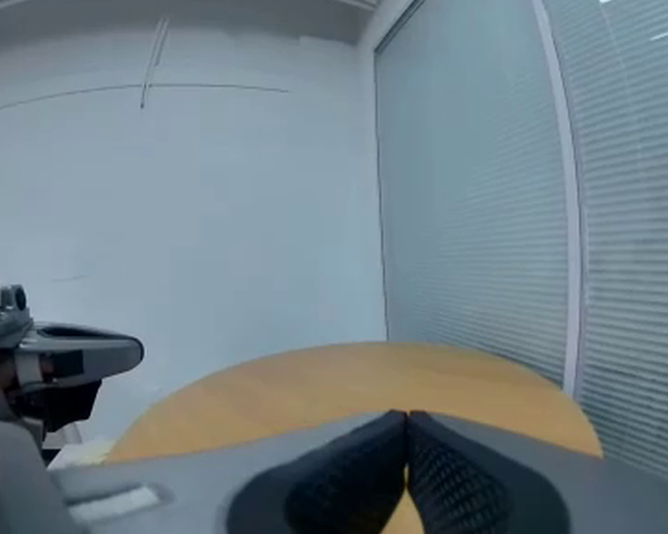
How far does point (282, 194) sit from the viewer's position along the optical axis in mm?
1650

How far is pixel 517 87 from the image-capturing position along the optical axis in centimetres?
64.5

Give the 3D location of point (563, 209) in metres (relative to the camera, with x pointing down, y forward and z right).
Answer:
(-0.155, 0.552, 0.575)

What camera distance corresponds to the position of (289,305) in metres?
1.630

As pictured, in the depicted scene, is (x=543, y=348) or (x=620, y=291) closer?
(x=620, y=291)

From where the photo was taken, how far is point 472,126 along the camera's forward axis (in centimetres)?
84.5

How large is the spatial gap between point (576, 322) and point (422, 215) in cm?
78.4

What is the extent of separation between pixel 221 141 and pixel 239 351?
1.196 meters

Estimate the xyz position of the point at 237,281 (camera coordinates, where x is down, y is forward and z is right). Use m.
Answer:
(0.080, 1.582, -0.535)

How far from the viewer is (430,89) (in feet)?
3.477

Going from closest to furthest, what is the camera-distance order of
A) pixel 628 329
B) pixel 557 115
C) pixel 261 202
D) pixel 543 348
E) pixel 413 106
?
pixel 628 329 → pixel 557 115 → pixel 543 348 → pixel 413 106 → pixel 261 202

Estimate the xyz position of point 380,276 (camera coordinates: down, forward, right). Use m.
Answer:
(0.053, 1.593, 0.262)

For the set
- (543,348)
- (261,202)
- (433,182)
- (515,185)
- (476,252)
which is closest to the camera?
(543,348)

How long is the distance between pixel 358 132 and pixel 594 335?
5.706ft

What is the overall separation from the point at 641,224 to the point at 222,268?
1738 millimetres

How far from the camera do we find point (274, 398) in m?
0.671

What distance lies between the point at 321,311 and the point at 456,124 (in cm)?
121.5

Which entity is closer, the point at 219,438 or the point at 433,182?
the point at 219,438

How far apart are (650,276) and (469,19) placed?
110.3 cm

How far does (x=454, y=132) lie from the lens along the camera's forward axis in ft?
3.083

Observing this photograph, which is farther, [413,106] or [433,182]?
[413,106]

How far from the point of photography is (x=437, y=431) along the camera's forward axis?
8.5 cm

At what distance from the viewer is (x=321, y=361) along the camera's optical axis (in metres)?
0.904
